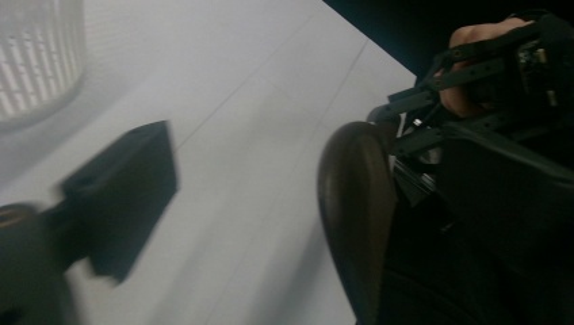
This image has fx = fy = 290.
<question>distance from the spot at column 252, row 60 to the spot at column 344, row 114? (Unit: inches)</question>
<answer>5.1 in</answer>
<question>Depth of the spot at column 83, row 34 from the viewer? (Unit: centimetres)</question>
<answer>20.3 cm</answer>
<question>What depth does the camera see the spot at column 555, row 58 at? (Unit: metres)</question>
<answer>0.178 m</answer>
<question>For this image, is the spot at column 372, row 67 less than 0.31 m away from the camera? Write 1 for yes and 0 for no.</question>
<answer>0</answer>
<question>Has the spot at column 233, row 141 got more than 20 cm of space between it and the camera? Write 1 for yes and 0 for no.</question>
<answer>1</answer>
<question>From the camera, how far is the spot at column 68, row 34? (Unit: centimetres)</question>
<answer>17.9 cm</answer>
